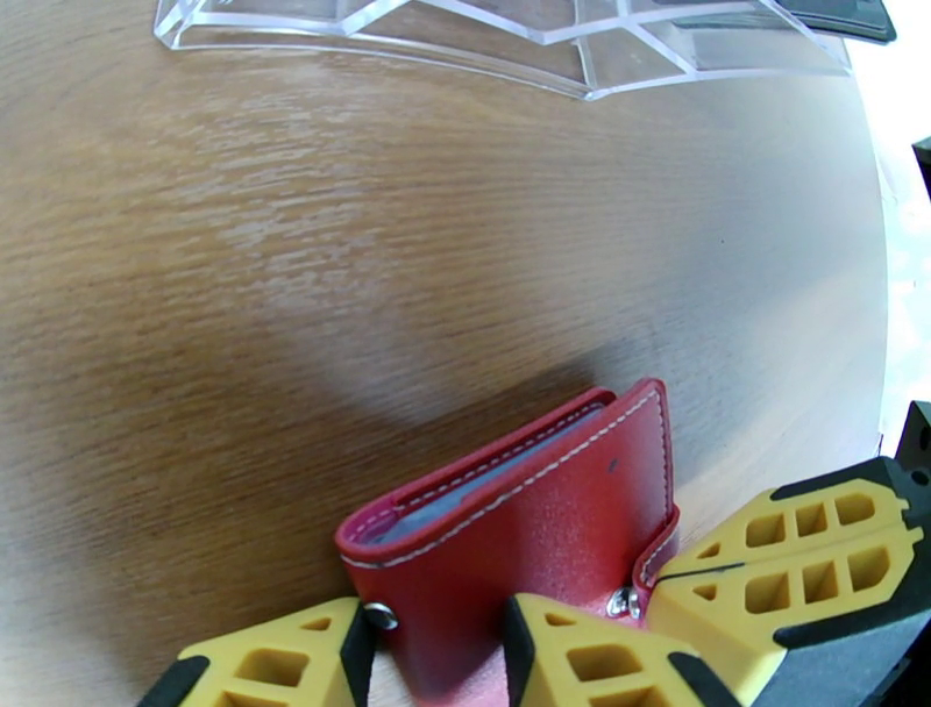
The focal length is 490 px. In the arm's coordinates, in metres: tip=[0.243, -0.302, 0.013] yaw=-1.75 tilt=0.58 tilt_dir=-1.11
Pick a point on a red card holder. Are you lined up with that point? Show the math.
Red card holder: pixel (560, 512)
Going straight down, the gripper lands at: (458, 606)
Offset right in the image ≈ 0.018 m
Offset up in the image ≈ 0.020 m
Image right, in the arm's axes = (cos(yaw), sin(yaw)) = (cos(-1.75), sin(-1.75)) = (-0.178, -0.984)
Image up, in the arm's axes = (-sin(yaw), cos(yaw)) = (0.984, -0.178)
Move = offset right × image right + offset up × image up = 0.018 × (-0.178, -0.984) + 0.020 × (0.984, -0.178) = (0.016, -0.021) m
Target = tip + move = (0.243, -0.302) + (0.016, -0.021) = (0.259, -0.323) m
Length of the move = √(0.016² + (-0.021)²) = 0.026 m
Lined up (within 0.02 m)? 0.026 ≥ 0.02, so no
